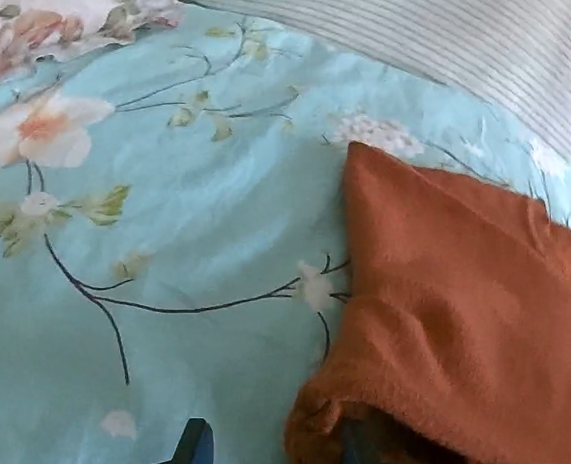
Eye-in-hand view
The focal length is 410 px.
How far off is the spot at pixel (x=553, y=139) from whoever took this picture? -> About 16.5 inches
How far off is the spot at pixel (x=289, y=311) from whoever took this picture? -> About 7.0 inches
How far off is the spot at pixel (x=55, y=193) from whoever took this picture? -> About 7.5 inches
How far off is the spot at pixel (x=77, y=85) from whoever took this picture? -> About 10.4 inches
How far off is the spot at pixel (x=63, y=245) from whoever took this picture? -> About 6.7 inches
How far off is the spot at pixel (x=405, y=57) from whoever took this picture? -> About 16.3 inches
